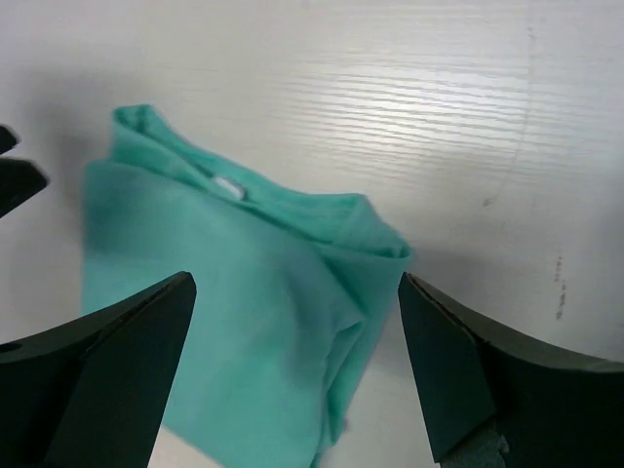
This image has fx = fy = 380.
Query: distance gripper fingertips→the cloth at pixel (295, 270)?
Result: approximately 98mm
